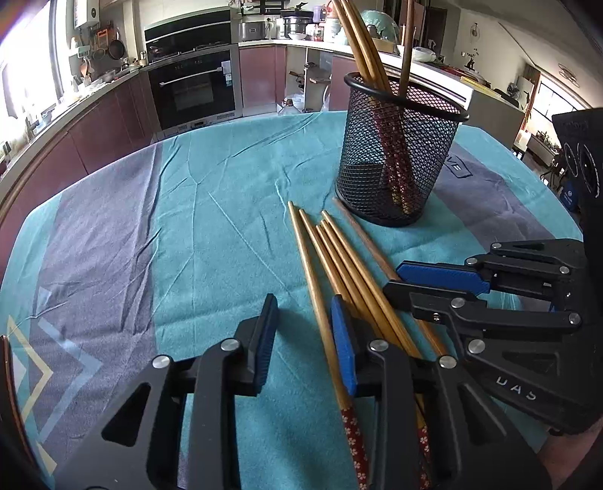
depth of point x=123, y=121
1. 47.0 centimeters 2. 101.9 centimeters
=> 2
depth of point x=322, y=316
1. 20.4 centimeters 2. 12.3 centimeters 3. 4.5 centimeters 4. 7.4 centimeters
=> 2
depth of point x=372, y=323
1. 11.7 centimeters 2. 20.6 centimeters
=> 1
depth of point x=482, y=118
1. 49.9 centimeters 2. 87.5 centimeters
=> 1
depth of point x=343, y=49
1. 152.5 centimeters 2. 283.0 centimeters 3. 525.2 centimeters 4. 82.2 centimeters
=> 4
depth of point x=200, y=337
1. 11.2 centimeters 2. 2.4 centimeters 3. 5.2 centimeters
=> 1
